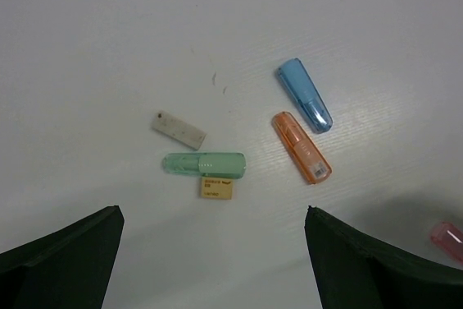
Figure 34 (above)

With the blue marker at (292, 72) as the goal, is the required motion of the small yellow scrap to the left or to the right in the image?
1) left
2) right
2
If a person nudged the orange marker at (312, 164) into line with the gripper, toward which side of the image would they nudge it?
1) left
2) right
1
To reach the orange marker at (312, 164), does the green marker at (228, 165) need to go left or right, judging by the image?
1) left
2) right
2
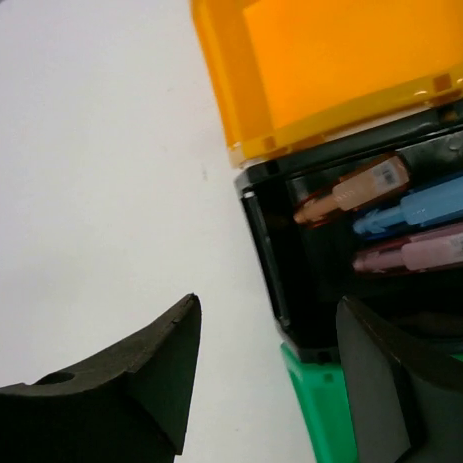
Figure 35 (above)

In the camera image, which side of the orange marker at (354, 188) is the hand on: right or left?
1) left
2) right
1
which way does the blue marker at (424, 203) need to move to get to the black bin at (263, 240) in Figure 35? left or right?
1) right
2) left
2
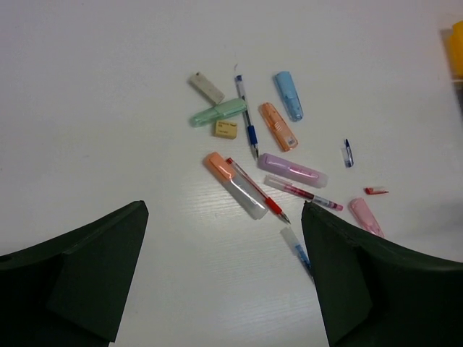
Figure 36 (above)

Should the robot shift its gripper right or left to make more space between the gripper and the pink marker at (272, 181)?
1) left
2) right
1
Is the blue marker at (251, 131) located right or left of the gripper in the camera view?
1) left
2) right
2
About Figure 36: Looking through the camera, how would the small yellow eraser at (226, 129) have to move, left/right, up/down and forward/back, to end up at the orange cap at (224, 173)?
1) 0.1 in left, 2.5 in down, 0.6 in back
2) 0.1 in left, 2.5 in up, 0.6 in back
1
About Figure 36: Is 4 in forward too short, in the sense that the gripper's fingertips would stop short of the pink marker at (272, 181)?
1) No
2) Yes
2
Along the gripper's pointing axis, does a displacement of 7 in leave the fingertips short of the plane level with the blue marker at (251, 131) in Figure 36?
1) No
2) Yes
2
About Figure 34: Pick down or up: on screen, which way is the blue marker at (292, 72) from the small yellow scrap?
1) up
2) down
1
